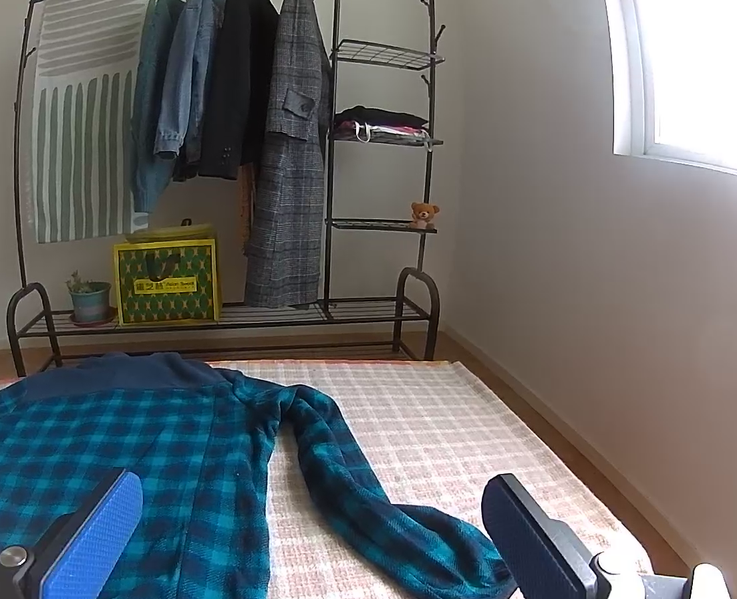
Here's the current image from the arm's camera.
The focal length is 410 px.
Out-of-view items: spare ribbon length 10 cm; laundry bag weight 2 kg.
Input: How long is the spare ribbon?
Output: The spare ribbon is 10 cm long.
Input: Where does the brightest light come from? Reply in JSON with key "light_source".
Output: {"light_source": "window"}
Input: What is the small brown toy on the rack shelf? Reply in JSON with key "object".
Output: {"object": "teddy bear"}
Input: Using depth, how far is pixel 264,192 from the spot at 473,435?
Output: about 0.807 m
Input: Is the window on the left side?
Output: No, it's on the right.
